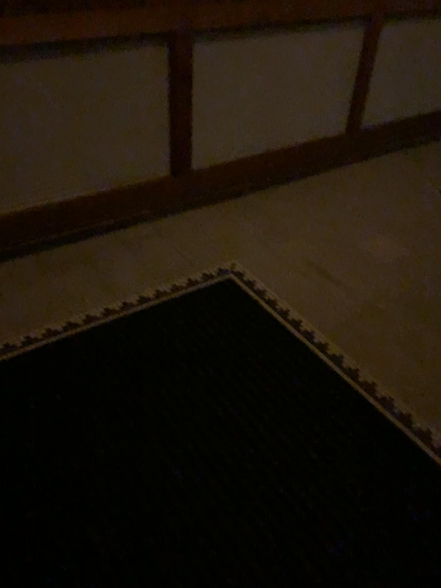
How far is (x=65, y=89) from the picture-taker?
6.75ft

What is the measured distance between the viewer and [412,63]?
129 inches

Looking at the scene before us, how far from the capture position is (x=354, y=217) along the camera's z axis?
272 cm

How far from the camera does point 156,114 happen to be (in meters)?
2.35

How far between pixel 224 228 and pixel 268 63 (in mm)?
901

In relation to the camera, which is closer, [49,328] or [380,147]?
[49,328]

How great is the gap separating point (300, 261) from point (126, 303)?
33.4 inches

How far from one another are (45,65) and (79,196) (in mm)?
592

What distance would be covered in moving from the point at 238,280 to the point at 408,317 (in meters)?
0.73

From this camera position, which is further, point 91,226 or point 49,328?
point 91,226

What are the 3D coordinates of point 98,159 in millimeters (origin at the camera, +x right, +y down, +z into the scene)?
(-571, -633, 2310)

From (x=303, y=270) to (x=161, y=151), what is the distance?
93 cm

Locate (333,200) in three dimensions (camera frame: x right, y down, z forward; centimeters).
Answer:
(65, -54, 285)

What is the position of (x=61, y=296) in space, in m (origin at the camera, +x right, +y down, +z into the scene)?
(-0.66, 0.01, 2.06)

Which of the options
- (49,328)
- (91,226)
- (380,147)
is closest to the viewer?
(49,328)

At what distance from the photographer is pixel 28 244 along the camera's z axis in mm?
2316

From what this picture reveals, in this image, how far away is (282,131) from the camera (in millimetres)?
2897

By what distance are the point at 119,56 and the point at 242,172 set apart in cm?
100

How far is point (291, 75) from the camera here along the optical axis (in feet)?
8.89

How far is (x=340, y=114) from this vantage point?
308 centimetres

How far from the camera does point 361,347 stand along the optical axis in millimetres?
1914

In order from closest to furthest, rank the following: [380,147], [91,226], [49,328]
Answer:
1. [49,328]
2. [91,226]
3. [380,147]
